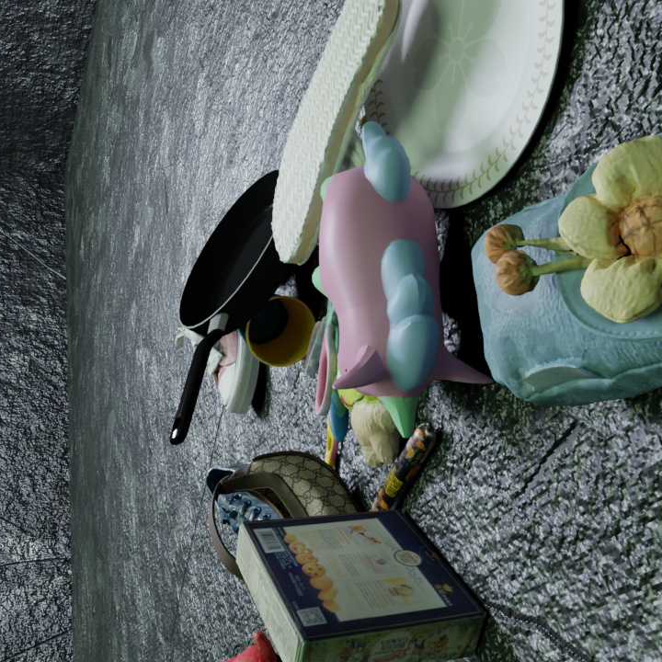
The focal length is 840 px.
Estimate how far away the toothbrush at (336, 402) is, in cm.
83.4
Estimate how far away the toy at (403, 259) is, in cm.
64.1
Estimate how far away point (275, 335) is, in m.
0.917
